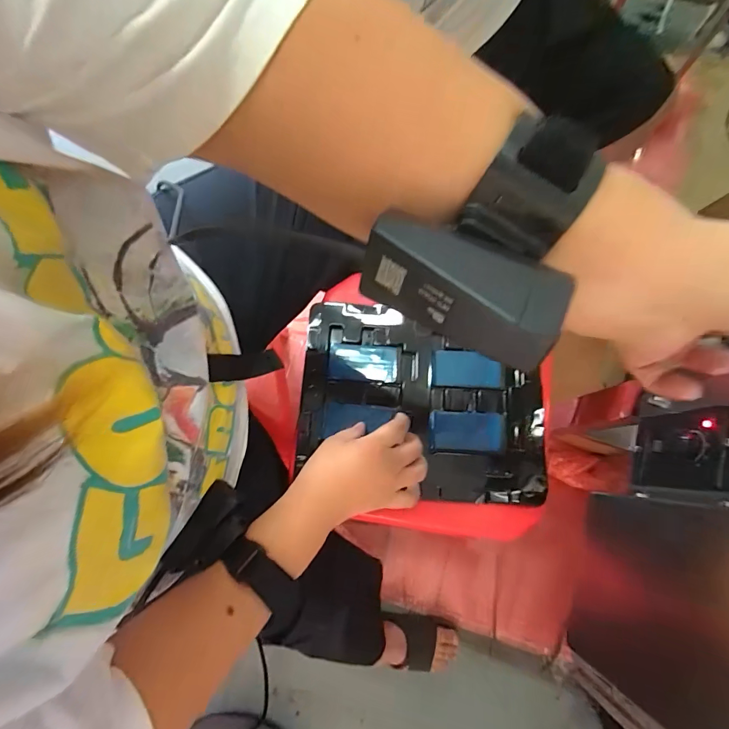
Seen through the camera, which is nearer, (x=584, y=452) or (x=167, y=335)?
(x=167, y=335)

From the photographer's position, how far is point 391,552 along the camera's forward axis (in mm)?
907

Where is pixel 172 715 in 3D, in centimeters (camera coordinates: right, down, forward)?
(-12.2, 22.4, 25.0)

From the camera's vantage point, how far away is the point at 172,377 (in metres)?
0.264

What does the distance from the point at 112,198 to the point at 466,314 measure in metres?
0.210

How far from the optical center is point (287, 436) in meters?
0.886

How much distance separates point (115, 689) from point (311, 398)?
0.936 ft

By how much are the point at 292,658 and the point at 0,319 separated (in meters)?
1.023

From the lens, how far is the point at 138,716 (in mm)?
225

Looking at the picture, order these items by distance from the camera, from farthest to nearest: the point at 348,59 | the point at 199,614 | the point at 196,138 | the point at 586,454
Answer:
the point at 586,454 > the point at 199,614 > the point at 196,138 > the point at 348,59

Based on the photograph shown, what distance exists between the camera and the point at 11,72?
12.2 centimetres

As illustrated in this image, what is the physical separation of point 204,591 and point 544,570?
0.800m

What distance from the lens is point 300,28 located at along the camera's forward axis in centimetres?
13.2

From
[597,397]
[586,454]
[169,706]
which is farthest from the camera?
[586,454]

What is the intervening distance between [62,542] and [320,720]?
0.931m

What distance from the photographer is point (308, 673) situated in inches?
34.33

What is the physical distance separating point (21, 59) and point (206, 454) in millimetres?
251

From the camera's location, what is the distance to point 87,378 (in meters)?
0.164

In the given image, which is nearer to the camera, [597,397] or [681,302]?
[681,302]

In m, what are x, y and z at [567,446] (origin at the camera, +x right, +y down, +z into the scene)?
(0.436, 0.175, 0.844)

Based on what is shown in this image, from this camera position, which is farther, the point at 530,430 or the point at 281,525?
the point at 530,430

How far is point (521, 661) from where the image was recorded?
0.840 meters

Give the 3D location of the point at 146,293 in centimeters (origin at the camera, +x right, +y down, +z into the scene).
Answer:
(-13.8, -4.5, 24.6)
